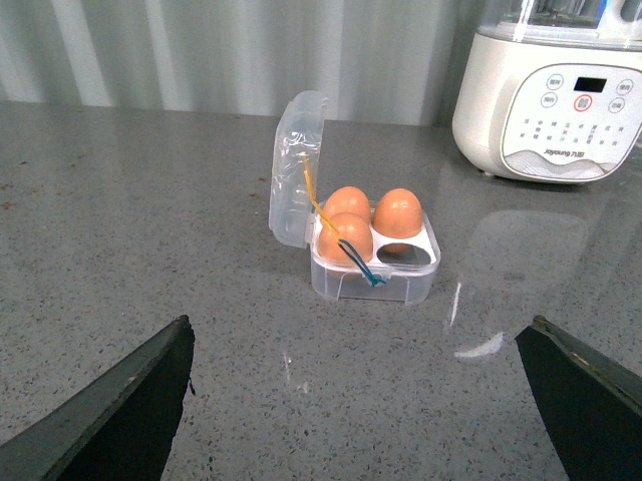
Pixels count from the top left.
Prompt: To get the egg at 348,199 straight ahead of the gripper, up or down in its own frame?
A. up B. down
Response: B

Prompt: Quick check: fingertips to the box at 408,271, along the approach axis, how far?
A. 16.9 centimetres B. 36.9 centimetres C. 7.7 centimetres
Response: A

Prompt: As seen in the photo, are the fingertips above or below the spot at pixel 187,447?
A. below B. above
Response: B

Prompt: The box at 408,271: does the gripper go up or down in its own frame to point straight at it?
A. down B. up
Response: A

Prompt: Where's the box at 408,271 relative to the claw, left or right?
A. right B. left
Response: A

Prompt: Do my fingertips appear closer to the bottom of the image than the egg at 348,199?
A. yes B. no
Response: A

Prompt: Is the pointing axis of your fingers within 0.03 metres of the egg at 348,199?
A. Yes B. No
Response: B

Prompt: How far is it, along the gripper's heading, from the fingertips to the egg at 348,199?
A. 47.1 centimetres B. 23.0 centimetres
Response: B

